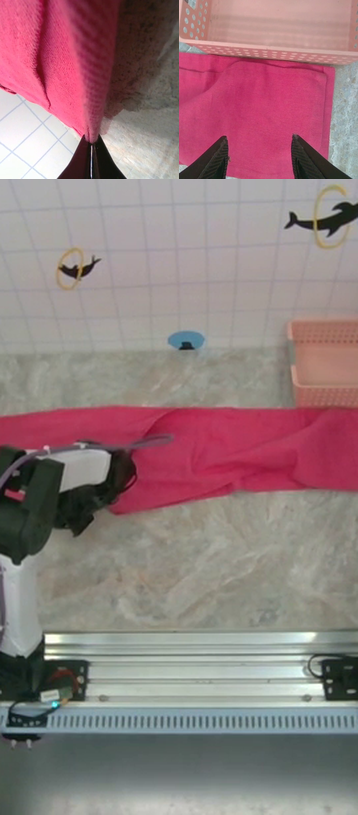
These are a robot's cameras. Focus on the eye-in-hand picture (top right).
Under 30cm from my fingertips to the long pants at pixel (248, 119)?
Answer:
yes
